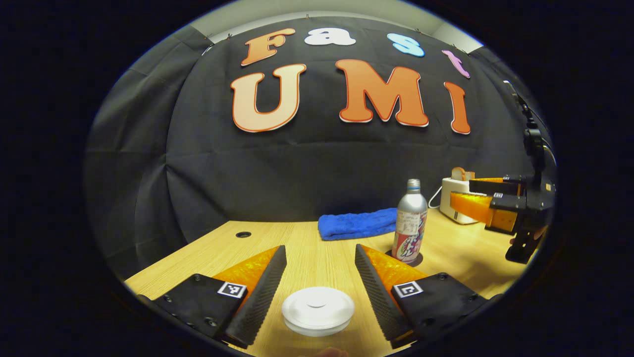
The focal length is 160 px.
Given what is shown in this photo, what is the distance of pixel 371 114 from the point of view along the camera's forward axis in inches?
19.63

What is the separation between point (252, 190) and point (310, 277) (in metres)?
0.43

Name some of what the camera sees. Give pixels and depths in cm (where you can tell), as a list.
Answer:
- teacup lid [318, 310]
- blue towel [356, 224]: 49.5 cm

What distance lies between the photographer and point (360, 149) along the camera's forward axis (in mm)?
534

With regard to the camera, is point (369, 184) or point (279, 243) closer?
point (279, 243)

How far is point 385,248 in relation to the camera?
35.3cm

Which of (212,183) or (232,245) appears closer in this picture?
(232,245)

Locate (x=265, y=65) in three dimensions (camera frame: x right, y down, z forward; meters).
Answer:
(-0.217, -0.548, 0.467)

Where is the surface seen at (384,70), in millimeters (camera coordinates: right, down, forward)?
(280, -527, 461)

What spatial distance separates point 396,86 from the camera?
45.2cm

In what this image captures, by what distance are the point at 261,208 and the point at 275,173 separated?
0.17 metres

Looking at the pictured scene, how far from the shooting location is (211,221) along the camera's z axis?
1.865 ft

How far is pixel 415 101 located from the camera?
44.6 cm

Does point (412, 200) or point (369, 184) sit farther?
point (369, 184)

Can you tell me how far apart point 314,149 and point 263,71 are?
1.449ft

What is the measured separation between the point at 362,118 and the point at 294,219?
505mm

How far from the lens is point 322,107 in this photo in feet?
1.68

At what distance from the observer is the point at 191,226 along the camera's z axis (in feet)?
1.71
